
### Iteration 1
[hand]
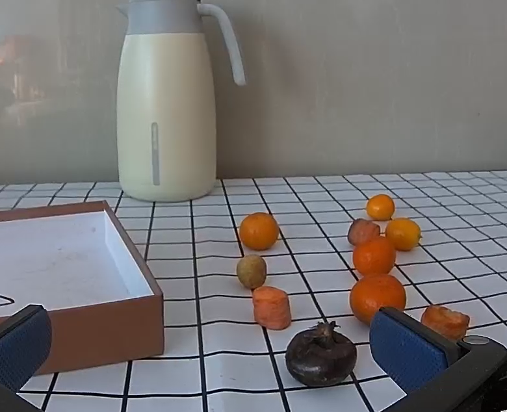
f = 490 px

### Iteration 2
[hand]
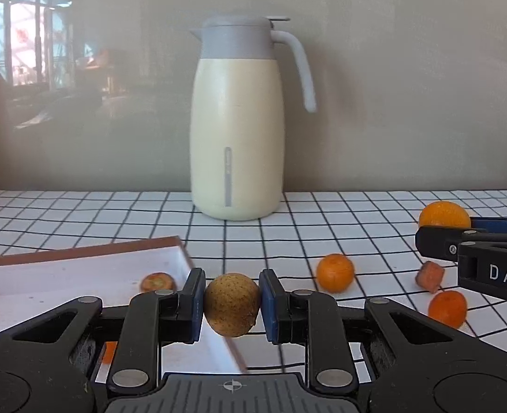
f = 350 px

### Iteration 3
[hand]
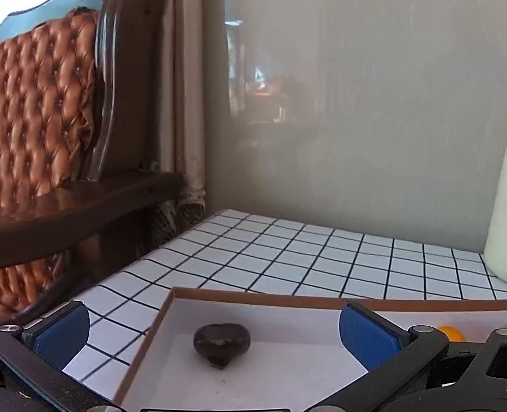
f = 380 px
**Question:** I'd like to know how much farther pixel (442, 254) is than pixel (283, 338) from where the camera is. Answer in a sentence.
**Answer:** The extra depth of pixel (442, 254) over pixel (283, 338) is 19.8 cm.

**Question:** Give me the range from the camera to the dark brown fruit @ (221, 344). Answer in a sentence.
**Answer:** Relative to the camera, the dark brown fruit @ (221, 344) sits at a depth of 26.2 cm.

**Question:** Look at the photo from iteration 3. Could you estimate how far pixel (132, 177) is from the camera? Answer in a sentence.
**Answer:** Along the camera's viewing axis, pixel (132, 177) is 55.2 cm out.

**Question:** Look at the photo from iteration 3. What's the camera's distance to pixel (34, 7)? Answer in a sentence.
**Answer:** The distance from the camera to pixel (34, 7) is 63.5 cm.

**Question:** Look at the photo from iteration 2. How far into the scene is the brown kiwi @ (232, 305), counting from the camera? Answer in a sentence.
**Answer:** The depth of the brown kiwi @ (232, 305) is 12.5 cm.

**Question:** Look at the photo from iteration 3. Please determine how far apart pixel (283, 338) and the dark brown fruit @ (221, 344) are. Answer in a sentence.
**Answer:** In the real scene, pixel (283, 338) and the dark brown fruit @ (221, 344) are separated by 6.2 cm, point to point.

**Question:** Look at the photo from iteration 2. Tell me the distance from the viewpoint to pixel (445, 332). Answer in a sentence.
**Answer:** The range from the camera to pixel (445, 332) is 7.6 cm.

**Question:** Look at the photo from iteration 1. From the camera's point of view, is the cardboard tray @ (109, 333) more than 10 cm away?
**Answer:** yes

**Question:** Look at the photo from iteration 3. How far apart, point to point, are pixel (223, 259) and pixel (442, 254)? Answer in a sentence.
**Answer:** The 3D distance between pixel (223, 259) and pixel (442, 254) comes to 31.1 cm.

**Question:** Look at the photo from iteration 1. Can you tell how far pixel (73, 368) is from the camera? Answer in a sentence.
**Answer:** The range from the camera to pixel (73, 368) is 28.5 cm.

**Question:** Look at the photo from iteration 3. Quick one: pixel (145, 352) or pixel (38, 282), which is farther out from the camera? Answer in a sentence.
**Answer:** Between pixel (145, 352) and pixel (38, 282), the one that lies farther from the camera is pixel (38, 282).

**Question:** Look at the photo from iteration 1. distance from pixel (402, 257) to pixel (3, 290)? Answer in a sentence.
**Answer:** The direct distance between pixel (402, 257) and pixel (3, 290) works out to 37.5 cm.

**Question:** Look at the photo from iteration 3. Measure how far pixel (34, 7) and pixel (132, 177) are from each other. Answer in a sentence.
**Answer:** The distance separating pixel (34, 7) and pixel (132, 177) is roughly 48.0 cm.

